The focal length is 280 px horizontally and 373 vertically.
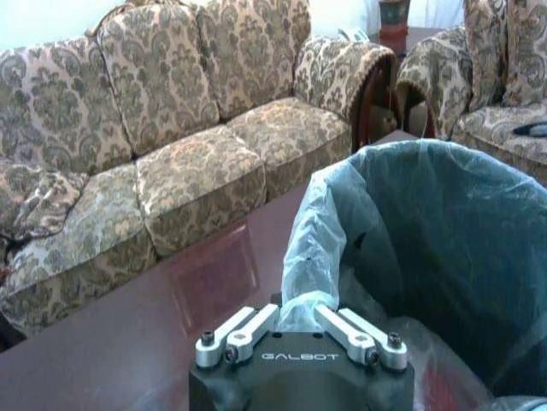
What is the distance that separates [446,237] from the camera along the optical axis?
0.942 ft

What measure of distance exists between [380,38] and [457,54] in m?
1.236

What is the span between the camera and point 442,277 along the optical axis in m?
0.301

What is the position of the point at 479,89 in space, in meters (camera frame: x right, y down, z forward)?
(0.969, -0.426, 1.321)

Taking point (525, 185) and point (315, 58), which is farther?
point (315, 58)

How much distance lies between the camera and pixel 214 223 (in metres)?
1.292

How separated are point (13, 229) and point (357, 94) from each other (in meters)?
1.639

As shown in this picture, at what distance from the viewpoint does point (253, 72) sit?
178.2 centimetres

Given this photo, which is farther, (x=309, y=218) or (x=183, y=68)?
(x=183, y=68)

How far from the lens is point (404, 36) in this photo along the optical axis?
7.797 feet

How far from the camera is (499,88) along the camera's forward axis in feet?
4.300

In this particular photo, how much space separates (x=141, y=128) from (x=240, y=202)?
2.398ft

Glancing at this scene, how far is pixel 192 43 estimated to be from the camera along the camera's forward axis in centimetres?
164.1

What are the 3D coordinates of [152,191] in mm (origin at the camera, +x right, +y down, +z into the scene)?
(-576, -58, 1279)

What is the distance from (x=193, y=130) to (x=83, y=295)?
89.3 centimetres

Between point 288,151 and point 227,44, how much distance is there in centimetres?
72.1

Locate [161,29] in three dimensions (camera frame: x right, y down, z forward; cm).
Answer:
(-65.5, -75.4, 155.6)

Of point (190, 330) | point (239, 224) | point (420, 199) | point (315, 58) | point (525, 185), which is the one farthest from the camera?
point (315, 58)

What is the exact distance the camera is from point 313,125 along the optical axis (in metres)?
1.509

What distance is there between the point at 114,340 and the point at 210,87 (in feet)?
4.280

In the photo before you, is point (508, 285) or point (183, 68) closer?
point (508, 285)

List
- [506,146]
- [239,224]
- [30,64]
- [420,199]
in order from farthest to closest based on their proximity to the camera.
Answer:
[30,64] → [506,146] → [239,224] → [420,199]

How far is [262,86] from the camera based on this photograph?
1824mm
